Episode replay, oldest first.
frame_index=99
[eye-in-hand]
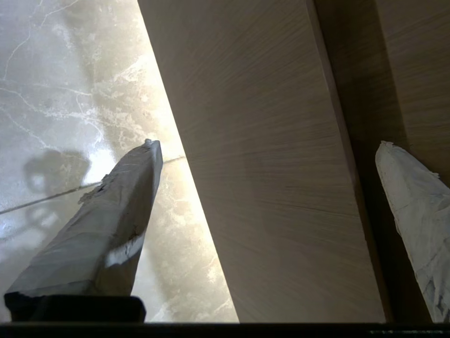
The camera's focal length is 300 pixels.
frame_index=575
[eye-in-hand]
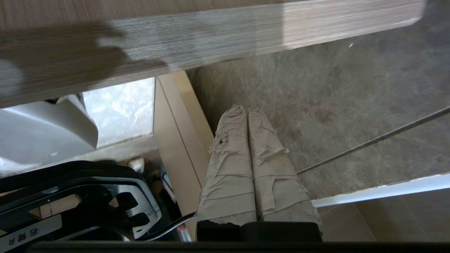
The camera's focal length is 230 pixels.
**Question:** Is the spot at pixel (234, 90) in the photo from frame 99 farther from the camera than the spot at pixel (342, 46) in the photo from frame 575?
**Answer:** no

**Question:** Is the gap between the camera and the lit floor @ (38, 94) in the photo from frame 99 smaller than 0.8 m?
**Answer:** yes

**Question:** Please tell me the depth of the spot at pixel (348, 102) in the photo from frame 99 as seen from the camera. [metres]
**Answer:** approx. 0.138 m

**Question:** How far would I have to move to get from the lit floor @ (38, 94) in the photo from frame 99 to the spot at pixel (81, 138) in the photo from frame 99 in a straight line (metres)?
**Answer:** approx. 0.086 m

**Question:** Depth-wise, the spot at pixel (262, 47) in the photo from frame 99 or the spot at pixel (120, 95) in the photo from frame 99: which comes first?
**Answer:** the spot at pixel (262, 47) in the photo from frame 99

